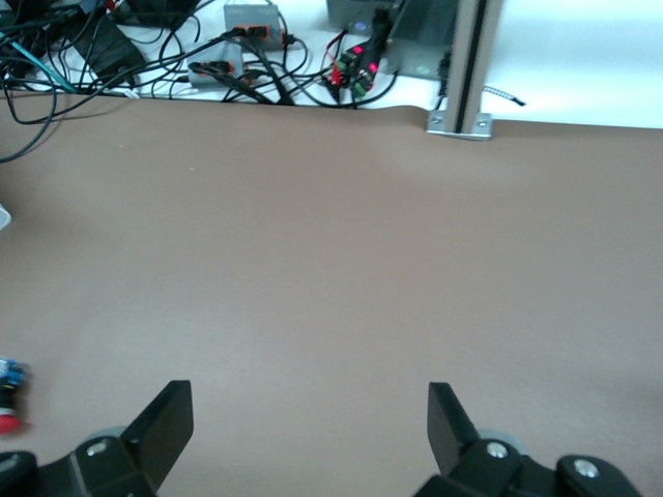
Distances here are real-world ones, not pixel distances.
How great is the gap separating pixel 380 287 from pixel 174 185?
326 mm

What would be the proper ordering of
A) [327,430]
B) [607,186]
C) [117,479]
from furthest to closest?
1. [607,186]
2. [327,430]
3. [117,479]

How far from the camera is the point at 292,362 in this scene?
43.1cm

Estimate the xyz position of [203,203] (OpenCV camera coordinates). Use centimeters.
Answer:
(-17.7, -6.7, 54.3)

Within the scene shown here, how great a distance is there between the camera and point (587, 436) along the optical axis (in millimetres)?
364

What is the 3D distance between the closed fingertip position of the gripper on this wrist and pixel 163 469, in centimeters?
5.8

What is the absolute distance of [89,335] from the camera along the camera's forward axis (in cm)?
48.0

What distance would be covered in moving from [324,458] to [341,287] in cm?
17.7

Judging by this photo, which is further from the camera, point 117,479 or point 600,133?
point 600,133

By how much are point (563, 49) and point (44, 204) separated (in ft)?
2.62

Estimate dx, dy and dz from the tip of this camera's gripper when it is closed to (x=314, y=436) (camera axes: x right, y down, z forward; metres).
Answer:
(-0.010, 0.119, 0.232)

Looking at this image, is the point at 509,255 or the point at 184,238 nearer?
the point at 509,255

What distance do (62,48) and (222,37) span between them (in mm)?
368

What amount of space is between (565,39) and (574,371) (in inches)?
19.40

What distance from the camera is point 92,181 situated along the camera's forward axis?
0.59 meters

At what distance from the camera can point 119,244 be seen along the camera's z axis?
0.53 metres

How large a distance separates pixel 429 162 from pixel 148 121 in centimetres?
43.9

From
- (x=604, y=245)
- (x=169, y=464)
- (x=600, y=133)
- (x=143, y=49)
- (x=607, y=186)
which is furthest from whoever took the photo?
(x=143, y=49)

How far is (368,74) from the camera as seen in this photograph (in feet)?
1.90

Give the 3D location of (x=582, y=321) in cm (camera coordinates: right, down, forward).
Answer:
(25.4, 7.0, 40.8)

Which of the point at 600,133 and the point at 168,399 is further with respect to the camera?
the point at 600,133

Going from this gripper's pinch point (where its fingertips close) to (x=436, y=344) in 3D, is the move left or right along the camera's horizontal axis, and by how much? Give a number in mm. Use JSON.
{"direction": "right", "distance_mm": 117}

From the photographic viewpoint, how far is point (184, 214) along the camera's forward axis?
0.54 meters

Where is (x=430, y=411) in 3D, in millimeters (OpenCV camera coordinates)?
(35, 58, 146)

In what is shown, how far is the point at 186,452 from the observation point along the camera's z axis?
1.332ft

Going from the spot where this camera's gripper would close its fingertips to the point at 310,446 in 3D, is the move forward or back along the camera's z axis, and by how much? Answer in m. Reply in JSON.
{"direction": "forward", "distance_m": 0.228}

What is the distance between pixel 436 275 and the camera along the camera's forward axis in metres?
0.45
